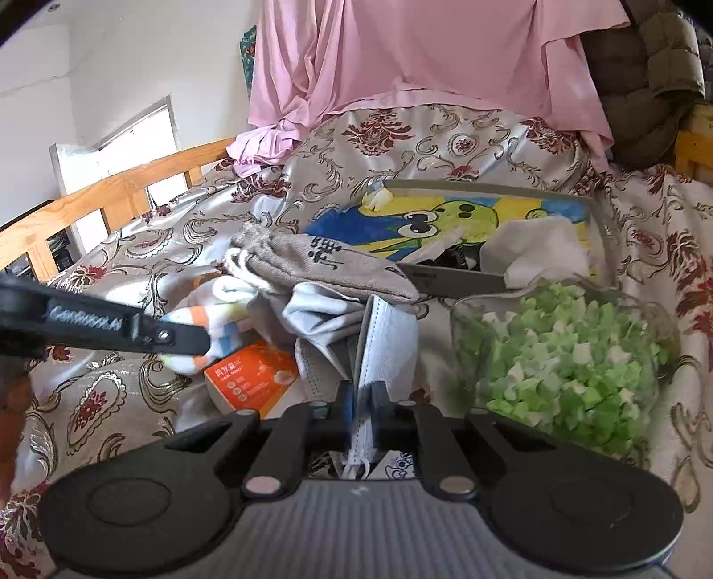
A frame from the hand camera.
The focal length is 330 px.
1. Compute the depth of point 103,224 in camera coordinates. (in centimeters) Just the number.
50.5
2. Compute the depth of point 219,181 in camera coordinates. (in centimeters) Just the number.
63.7
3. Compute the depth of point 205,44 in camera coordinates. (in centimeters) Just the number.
99.9
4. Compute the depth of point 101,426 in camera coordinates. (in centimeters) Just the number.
18.2
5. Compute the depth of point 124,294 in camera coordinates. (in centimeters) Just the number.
29.2
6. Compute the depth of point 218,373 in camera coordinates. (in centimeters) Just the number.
19.6
